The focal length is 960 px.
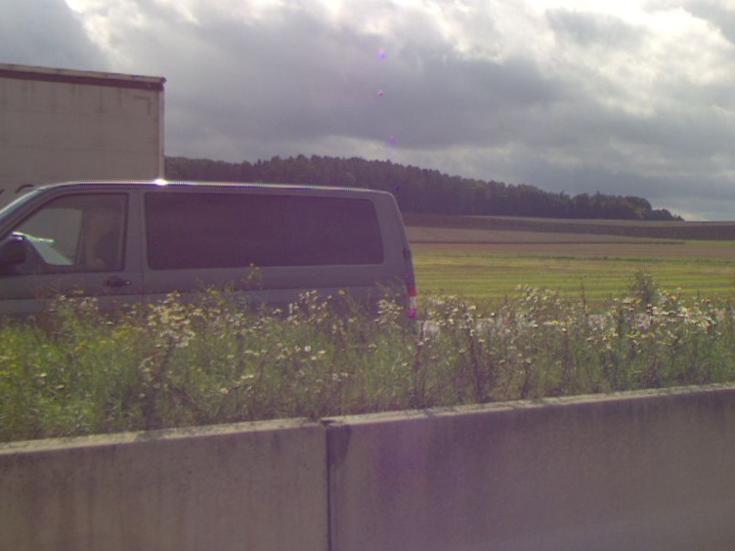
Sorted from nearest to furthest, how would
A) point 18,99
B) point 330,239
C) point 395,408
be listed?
1. point 395,408
2. point 330,239
3. point 18,99

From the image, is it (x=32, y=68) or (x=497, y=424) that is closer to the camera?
(x=497, y=424)

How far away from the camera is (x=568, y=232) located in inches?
372

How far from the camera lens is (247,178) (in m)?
15.2

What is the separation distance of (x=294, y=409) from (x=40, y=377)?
1.12 meters

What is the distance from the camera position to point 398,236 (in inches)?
329

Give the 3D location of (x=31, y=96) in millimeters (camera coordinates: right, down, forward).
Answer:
(-4726, -2440, 13636)

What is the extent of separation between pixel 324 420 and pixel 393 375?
2.00ft

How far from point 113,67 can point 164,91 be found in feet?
2.69

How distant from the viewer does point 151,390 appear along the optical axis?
369 centimetres

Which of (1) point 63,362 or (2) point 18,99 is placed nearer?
(1) point 63,362

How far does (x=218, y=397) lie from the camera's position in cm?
340

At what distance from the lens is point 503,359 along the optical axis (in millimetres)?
4409

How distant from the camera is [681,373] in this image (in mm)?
4486

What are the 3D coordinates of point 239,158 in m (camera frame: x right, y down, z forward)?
(-2.00, -1.78, 15.18)

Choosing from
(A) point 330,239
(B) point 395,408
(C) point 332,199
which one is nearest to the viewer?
(B) point 395,408

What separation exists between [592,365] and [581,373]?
134 millimetres

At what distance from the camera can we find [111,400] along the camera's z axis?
3.49m

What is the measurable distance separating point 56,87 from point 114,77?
82cm

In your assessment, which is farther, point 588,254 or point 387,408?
point 588,254

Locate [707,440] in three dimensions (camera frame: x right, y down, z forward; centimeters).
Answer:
(149, 69, 420)

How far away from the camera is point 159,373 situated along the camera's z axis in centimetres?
343

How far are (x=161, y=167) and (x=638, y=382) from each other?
1127cm
